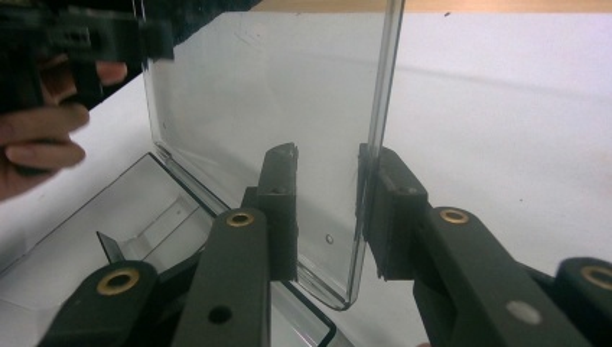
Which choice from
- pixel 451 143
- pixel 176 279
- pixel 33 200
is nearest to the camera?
pixel 176 279

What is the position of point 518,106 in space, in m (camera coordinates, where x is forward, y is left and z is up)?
(0.183, -0.125, 0.039)

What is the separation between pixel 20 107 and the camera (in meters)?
0.19

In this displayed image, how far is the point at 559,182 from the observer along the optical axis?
0.15 metres

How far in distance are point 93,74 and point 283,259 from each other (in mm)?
211

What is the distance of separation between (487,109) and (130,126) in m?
0.36

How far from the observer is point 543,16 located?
0.23 m

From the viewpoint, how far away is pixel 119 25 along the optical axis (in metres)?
0.15

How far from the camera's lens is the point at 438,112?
20.4 centimetres

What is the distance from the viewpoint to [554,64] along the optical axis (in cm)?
19.3

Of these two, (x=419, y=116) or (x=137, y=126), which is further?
(x=137, y=126)

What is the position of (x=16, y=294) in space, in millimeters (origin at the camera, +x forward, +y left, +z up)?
(190, 176, -73)

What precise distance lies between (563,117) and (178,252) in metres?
0.24

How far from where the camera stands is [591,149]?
0.15m

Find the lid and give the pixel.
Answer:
[253,94]

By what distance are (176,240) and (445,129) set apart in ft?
0.62

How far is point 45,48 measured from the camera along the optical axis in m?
0.16

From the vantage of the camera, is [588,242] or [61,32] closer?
[588,242]
